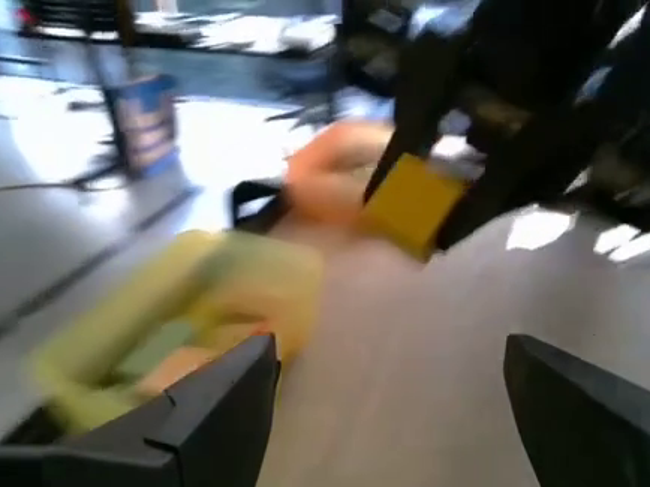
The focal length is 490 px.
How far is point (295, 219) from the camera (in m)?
0.57
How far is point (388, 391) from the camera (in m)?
0.36
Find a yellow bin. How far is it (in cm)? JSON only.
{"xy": [225, 276], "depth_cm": 43.8}
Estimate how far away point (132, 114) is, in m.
2.57
